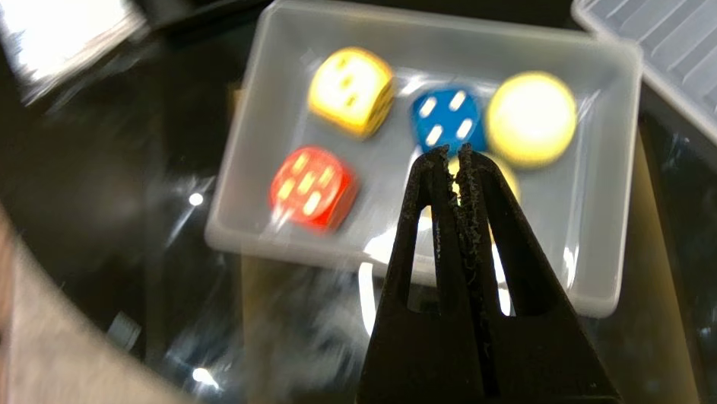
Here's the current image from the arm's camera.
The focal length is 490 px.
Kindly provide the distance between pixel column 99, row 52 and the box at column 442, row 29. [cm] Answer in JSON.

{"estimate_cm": 31}

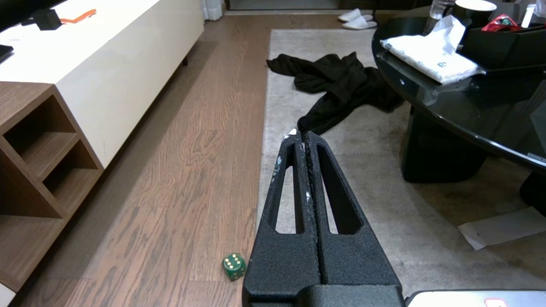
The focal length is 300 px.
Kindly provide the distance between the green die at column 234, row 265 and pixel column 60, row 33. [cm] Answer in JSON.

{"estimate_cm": 83}

